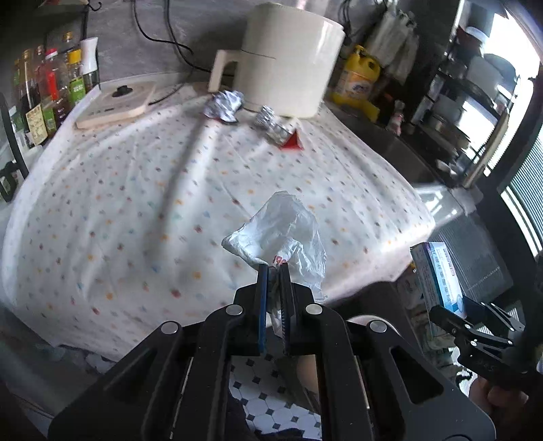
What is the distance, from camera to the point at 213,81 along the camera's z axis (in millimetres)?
400

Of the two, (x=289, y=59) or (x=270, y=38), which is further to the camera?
(x=289, y=59)

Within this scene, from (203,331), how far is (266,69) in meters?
0.431

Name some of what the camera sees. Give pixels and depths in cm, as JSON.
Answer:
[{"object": "cream air fryer", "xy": [288, 64], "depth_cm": 33.0}, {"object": "small red wrapper", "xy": [294, 140], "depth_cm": 33.4}, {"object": "dotted tablecloth", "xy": [135, 204], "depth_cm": 20.7}, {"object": "crumpled white plastic bag", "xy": [281, 231], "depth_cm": 14.2}]

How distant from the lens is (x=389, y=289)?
888 mm

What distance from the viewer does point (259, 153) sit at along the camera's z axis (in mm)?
318

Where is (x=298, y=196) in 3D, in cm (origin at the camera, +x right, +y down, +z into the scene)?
(3.5, -2.7, 27.1)

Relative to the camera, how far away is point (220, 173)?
0.270 m

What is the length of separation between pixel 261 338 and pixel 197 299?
0.390 ft

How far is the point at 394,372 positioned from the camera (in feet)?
0.131

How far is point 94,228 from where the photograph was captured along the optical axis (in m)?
0.172

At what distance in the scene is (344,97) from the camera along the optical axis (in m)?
0.617

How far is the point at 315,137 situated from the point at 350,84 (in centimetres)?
38.6

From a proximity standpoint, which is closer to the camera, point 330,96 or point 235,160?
point 235,160

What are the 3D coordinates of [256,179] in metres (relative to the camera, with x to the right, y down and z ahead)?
(-0.020, -0.051, 0.276)

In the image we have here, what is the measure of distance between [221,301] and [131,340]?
92 mm

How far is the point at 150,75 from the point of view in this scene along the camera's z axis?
0.412m
